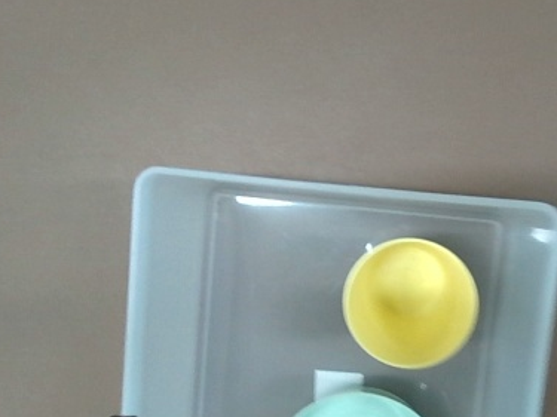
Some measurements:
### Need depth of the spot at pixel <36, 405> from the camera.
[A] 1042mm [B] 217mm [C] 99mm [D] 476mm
D

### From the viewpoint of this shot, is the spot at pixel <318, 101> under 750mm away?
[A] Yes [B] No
A

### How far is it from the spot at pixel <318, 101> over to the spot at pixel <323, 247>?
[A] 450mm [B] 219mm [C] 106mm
C

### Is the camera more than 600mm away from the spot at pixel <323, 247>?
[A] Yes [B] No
B

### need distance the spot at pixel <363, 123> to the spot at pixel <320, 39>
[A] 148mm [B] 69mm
B

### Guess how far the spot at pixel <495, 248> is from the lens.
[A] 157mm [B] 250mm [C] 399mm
C

